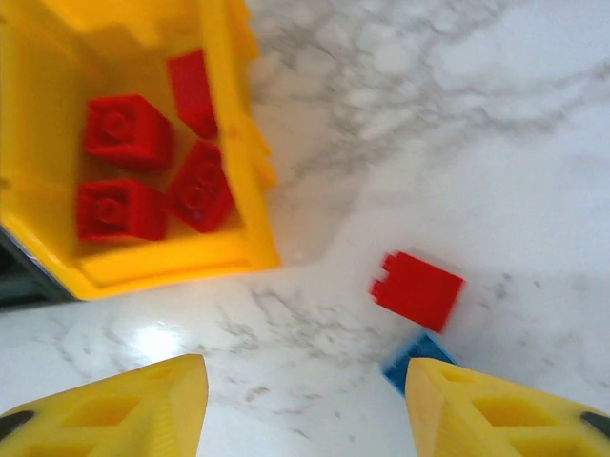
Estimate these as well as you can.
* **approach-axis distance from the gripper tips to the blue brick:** 3.3 inches
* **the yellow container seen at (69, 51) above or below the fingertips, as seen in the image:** above
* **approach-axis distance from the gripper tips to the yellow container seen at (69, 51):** 7.1 inches
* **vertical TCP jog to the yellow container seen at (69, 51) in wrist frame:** up: 3.0 inches
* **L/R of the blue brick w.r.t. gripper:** right
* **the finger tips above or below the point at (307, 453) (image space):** above
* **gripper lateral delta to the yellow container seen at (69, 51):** left: 5.7 inches
